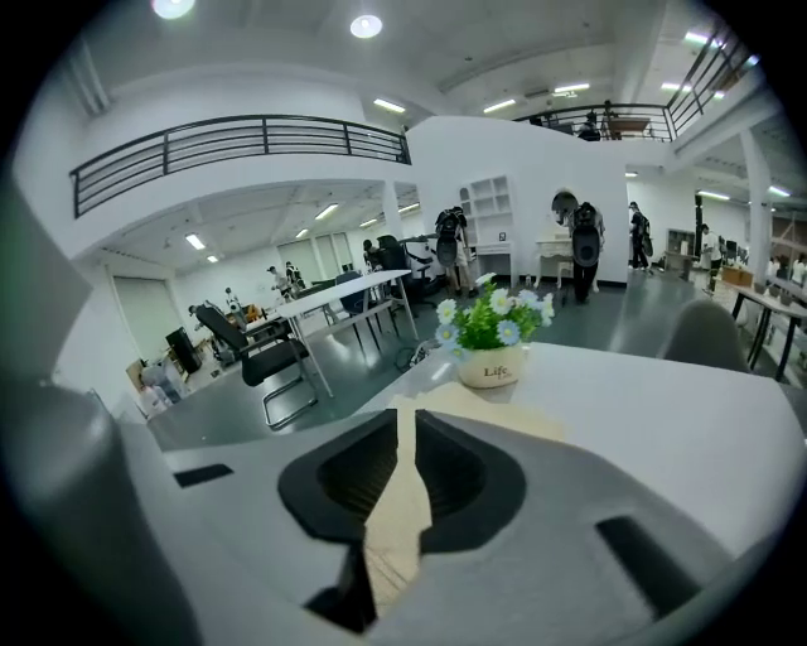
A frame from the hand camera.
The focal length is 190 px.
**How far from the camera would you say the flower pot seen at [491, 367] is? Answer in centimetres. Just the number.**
30.3

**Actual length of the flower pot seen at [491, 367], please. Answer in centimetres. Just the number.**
12.0

